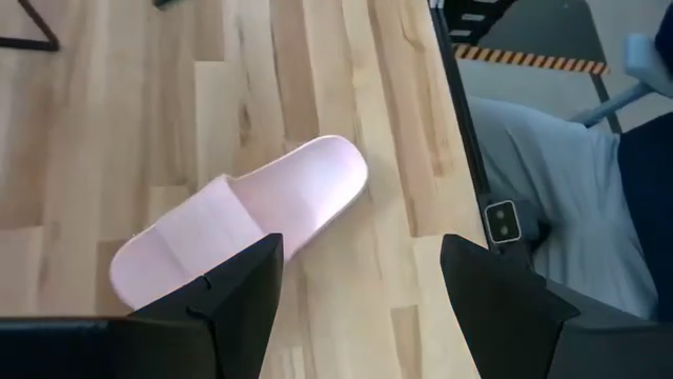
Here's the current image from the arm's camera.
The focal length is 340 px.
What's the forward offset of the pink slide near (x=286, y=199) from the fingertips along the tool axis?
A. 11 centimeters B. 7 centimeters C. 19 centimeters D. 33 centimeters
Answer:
C. 19 centimeters
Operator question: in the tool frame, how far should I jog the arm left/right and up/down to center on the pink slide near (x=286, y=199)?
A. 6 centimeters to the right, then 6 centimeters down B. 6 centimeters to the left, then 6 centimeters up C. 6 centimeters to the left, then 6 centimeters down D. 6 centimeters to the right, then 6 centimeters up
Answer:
C. 6 centimeters to the left, then 6 centimeters down
